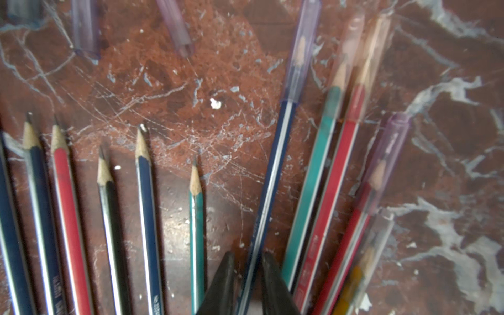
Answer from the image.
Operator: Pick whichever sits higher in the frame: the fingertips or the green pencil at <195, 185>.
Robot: The green pencil at <195, 185> is higher in the frame.
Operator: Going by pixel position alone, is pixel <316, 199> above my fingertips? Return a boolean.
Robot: True.
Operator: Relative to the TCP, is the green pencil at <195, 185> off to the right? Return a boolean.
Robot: false
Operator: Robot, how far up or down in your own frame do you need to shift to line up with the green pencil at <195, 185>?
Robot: A correction of 3.5 cm up.
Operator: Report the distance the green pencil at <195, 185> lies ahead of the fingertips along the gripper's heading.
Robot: 1.5 cm.
